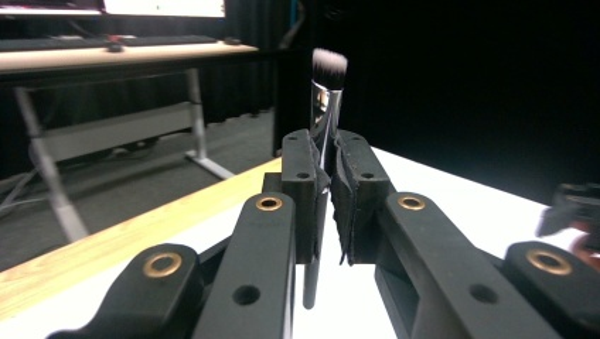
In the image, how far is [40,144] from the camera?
1.29m

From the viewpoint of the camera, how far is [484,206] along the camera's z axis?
1.601 ft

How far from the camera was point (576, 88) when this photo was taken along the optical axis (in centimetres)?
76.7

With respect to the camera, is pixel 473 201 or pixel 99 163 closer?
pixel 473 201

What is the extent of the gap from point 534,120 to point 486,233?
0.62 metres

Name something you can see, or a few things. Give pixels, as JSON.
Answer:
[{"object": "makeup brush", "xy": [326, 106]}]

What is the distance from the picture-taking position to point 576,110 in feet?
2.54

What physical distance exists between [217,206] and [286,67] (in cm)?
110.6

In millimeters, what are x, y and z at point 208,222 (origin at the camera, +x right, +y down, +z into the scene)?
(-124, 72, 416)

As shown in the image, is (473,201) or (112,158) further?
(112,158)

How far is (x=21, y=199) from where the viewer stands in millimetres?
1576

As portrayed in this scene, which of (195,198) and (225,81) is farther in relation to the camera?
(225,81)

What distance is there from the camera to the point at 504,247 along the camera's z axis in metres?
0.40

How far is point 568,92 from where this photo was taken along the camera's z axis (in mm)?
779

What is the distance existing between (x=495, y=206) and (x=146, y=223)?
20.93 inches

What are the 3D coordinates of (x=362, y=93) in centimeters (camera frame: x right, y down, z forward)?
(26.8, -32.4, 131.0)

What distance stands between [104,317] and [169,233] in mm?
392

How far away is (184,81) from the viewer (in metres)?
1.98
